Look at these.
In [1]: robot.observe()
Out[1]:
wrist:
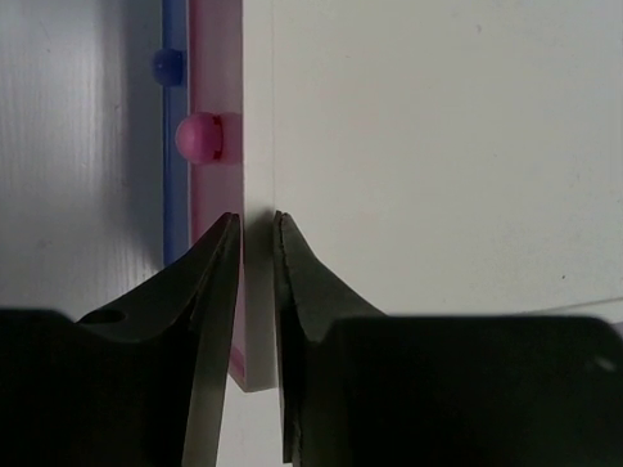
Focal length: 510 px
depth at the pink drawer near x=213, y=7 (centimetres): 17.2
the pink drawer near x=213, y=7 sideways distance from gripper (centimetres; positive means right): -1.6
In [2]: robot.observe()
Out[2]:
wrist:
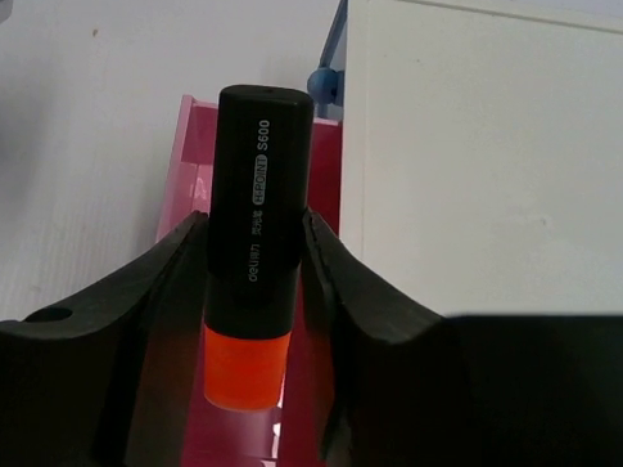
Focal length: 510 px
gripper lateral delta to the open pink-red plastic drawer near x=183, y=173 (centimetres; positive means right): -3.6
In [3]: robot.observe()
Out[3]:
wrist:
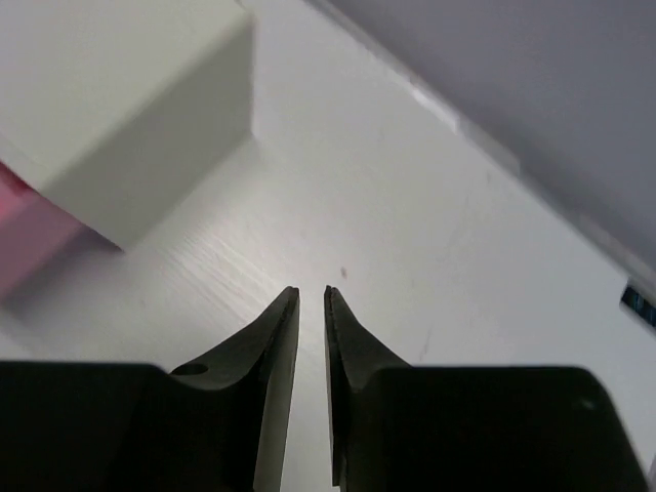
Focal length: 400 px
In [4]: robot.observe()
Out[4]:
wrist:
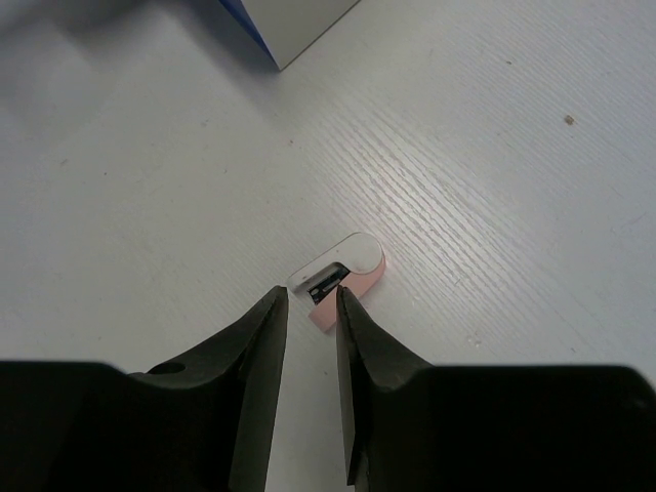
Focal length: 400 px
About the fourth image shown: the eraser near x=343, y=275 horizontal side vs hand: right
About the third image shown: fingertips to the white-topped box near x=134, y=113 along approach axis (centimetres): 12.3
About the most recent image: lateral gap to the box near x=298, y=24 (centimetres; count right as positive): -1.4
